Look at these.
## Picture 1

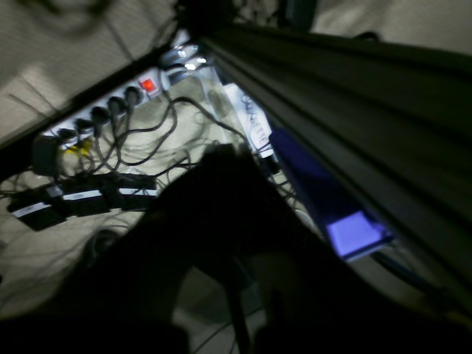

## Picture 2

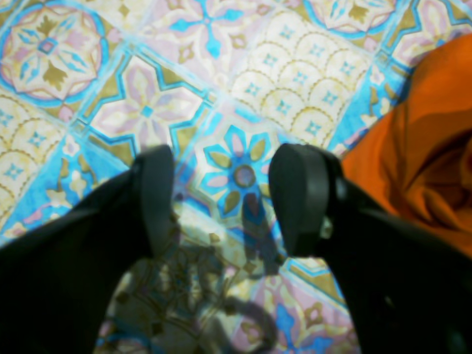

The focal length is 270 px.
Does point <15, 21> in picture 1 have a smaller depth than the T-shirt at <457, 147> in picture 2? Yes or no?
No.
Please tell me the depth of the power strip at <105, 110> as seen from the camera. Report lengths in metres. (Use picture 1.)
0.563
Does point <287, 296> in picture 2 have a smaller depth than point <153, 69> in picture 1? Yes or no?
Yes.
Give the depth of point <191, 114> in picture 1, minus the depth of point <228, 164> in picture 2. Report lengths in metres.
0.487
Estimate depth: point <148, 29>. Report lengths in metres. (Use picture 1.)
0.507
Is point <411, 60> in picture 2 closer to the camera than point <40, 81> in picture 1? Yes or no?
Yes.
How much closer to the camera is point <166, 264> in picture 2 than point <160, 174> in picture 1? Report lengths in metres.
0.571
